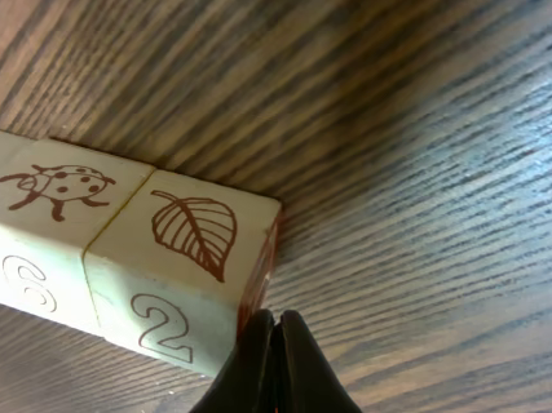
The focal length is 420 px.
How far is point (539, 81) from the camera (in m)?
0.07
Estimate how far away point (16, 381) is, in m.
0.21
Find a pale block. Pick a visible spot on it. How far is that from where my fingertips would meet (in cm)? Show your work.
Where the fingertips would meet: pixel (273, 332), depth ≈ 9.5 cm
Pale block: pixel (26, 221), depth ≈ 8.4 cm
Forward = object depth − fingertip depth = 8.4 − 9.5 = -1.1 cm
Right of the fingertips ≈ -5.0 cm
Down from the fingertips ≈ -2.6 cm
Distance = √(forward² + right² + down²) = √((-1.1)² + (-5.0)² + (-2.6)²) = 5.7 cm
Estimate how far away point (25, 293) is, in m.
0.09
